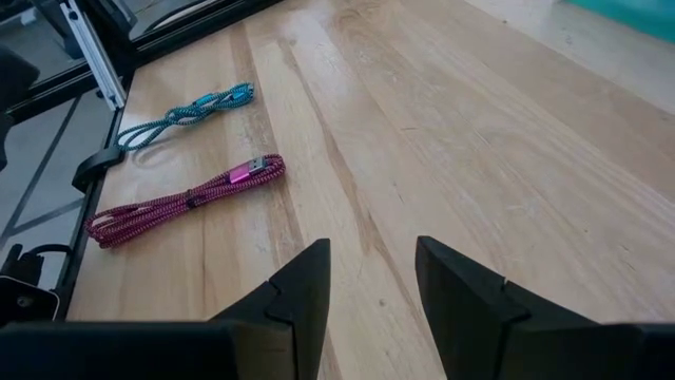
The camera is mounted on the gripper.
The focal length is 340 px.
**Figure out the distance from the fingertips to the teal bin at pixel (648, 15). [centimetres] Just the number.**
28.9

